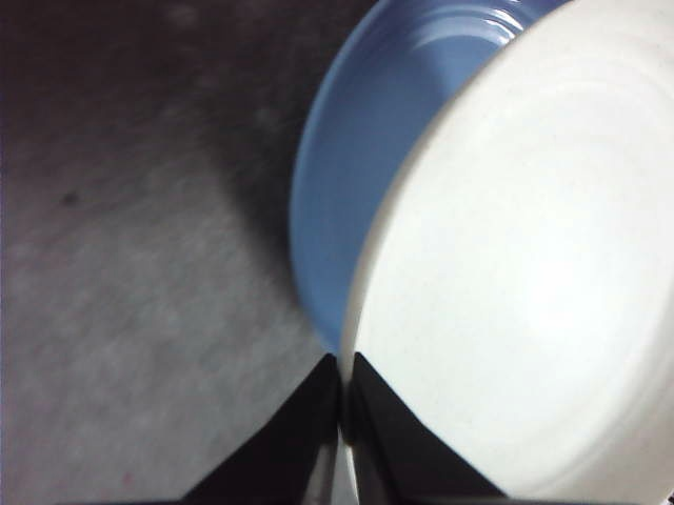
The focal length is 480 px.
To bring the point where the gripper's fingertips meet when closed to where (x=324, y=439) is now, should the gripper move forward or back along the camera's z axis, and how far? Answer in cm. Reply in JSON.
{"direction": "back", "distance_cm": 3.1}

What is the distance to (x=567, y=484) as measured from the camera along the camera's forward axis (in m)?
0.207

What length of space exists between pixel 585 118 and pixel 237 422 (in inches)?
7.03

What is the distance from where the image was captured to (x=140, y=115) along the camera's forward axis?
0.160m

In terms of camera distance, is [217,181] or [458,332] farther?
[217,181]

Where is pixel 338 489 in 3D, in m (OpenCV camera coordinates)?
(-0.003, 0.125, 0.254)

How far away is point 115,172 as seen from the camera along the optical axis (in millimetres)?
160

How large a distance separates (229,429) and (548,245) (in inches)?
5.95

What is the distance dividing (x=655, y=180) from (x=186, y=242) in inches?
6.93

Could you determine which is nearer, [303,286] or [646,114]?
[646,114]

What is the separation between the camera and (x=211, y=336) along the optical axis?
193mm

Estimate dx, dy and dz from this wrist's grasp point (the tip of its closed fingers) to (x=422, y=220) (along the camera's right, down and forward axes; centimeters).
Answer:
(2.1, -3.9, 1.2)

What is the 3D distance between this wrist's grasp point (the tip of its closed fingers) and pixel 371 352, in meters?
0.015

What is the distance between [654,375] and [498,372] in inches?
3.64

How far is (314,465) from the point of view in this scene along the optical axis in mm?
84

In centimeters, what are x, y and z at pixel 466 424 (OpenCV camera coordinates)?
(4.4, 6.2, 17.3)

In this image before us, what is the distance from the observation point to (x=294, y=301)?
0.683 ft

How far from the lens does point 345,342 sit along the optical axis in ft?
0.376

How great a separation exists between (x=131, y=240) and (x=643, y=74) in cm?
17.6

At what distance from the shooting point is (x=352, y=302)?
12.0 centimetres

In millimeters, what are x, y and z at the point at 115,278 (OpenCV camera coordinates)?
(-81, 9, 169)

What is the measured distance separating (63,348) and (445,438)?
13.7cm

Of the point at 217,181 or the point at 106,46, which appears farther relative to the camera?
the point at 217,181

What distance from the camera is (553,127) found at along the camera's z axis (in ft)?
0.463

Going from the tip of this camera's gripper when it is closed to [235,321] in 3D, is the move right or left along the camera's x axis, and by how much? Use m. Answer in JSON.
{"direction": "left", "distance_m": 0.046}

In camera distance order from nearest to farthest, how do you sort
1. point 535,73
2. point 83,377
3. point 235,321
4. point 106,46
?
point 535,73 < point 106,46 < point 83,377 < point 235,321

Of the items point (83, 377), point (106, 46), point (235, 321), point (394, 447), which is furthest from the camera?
point (235, 321)
